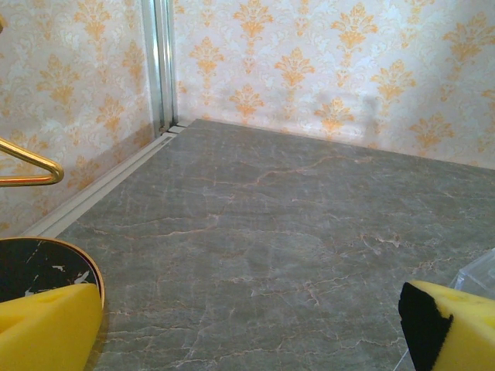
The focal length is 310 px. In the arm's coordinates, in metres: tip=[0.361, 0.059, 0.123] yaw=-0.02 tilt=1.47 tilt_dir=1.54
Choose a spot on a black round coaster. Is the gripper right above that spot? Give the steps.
Black round coaster: at (35, 267)
Where the gripper would land: below the picture
Error right in the picture ≈ -0.143 m
Error up in the picture ≈ 0.089 m
Picture right, in the arm's axes = (cos(yaw), sin(yaw)) = (cos(-0.02), sin(-0.02)) = (1.000, -0.020)
Picture up, in the arm's axes = (-sin(yaw), cos(yaw)) = (0.020, 1.000)
Move = error right × picture right + error up × picture up = -0.143 × (1.000, -0.020) + 0.089 × (0.020, 1.000) = (-0.141, 0.092) m
Goal = tip + move = (0.361, 0.059) + (-0.141, 0.092) = (0.220, 0.151) m
Length of the move = √((-0.141)² + 0.092²) = 0.168 m
Lined up (within 0.02 m)? 0.168 ≥ 0.02, so no
